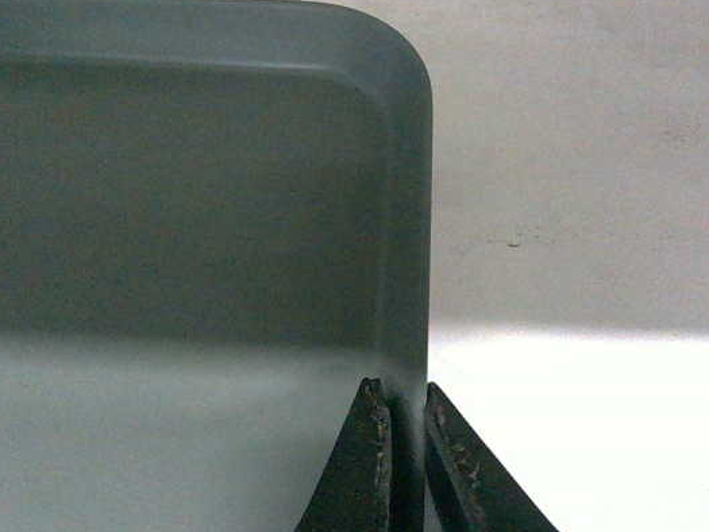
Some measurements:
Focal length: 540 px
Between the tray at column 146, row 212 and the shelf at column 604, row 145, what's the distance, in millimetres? 191 mm
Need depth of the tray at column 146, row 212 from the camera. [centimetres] 13.8 cm
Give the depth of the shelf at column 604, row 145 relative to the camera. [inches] 9.2 in
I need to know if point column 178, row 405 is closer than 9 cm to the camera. no
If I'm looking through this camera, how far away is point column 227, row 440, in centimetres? 10.6 cm
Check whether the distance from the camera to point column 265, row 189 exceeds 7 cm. yes
